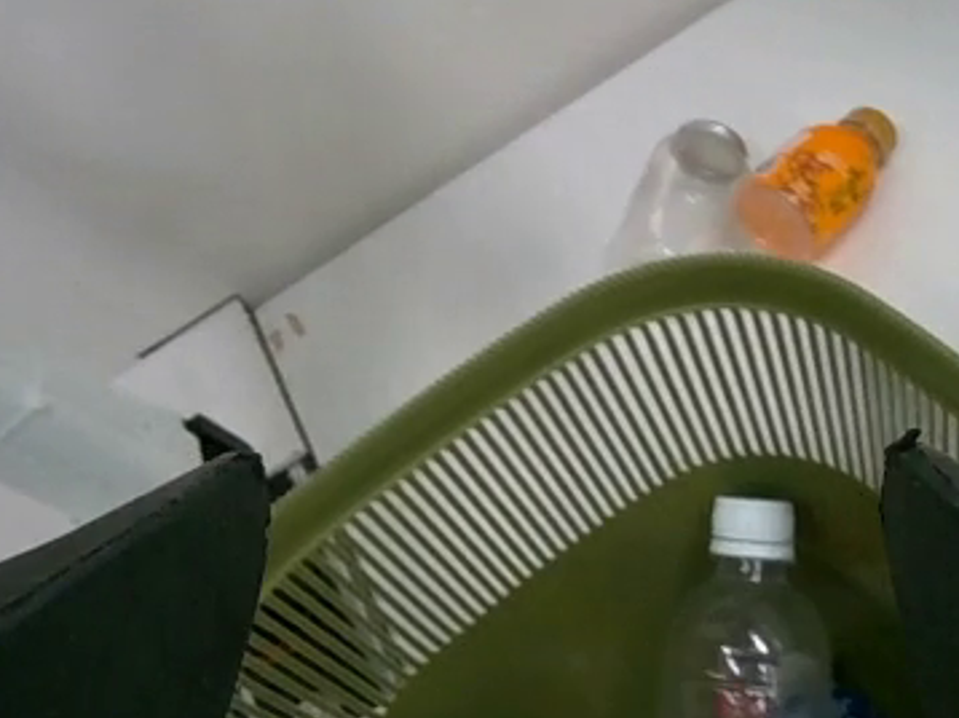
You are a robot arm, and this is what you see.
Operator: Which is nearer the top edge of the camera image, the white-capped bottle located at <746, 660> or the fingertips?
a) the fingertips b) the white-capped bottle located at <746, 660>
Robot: a)
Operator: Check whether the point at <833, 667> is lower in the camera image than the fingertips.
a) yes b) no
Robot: a)
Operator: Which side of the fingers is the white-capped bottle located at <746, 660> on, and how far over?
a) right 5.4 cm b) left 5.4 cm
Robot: a)
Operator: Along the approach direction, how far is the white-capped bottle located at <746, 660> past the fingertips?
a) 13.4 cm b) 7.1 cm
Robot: b)
